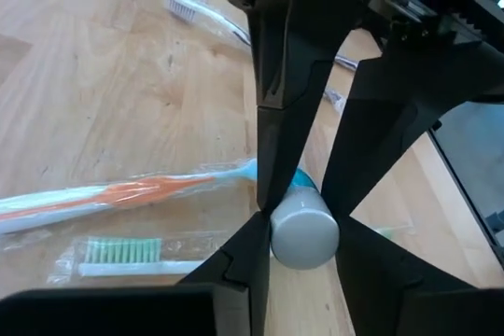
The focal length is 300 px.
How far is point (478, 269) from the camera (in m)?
0.24
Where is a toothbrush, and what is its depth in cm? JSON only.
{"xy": [118, 256], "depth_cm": 12.3}
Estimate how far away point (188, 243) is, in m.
0.15
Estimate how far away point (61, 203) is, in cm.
13.2
